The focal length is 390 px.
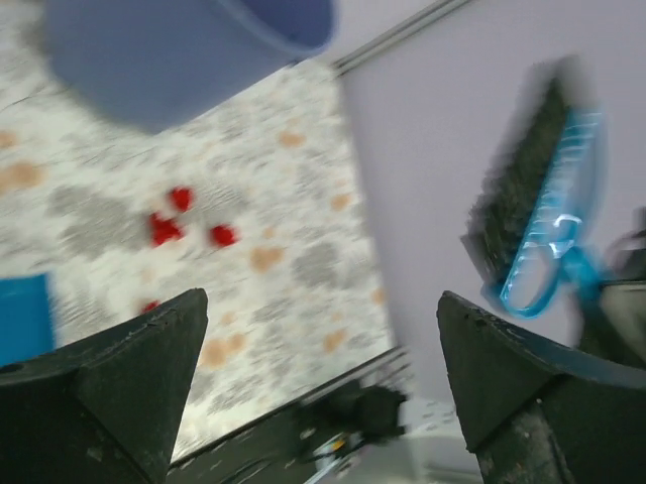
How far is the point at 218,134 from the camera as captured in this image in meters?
0.644

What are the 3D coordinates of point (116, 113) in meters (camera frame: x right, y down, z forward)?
(-0.250, -0.159, 0.469)

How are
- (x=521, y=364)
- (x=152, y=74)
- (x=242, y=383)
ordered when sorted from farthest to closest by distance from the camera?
(x=242, y=383) → (x=152, y=74) → (x=521, y=364)

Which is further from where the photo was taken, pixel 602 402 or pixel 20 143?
pixel 20 143

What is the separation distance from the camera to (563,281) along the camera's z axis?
20.7 centimetres

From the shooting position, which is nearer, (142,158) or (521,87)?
(142,158)

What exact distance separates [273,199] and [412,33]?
0.547 m

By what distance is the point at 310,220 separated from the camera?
2.584 feet

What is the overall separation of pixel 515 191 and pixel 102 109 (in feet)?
1.570

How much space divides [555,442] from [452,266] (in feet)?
2.788

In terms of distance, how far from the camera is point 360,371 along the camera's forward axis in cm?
80.7

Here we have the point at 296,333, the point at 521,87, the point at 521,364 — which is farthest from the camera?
the point at 521,87

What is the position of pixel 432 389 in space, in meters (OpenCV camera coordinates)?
(0.256, 0.342, 0.930)

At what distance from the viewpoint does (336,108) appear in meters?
0.972

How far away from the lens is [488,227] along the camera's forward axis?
0.531 ft

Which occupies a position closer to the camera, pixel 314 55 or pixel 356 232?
pixel 314 55

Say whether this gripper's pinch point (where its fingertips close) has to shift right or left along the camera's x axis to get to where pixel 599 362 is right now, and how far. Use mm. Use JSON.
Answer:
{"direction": "right", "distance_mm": 61}

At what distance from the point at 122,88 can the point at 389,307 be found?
28.75 inches

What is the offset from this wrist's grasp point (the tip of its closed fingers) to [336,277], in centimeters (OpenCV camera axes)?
(2.7, 4.7, 66.5)

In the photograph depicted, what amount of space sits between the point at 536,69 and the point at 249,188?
608 mm

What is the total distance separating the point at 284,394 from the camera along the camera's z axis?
0.631 meters

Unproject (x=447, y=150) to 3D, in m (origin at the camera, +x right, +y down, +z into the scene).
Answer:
(0.277, -0.214, 0.882)

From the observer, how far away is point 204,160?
608 millimetres

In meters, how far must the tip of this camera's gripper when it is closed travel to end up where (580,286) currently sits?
0.151

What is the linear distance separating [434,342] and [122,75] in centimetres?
80.3

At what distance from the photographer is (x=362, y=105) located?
100.4 centimetres

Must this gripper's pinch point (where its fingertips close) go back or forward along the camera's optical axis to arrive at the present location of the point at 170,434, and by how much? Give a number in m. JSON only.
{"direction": "back", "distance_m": 0.034}
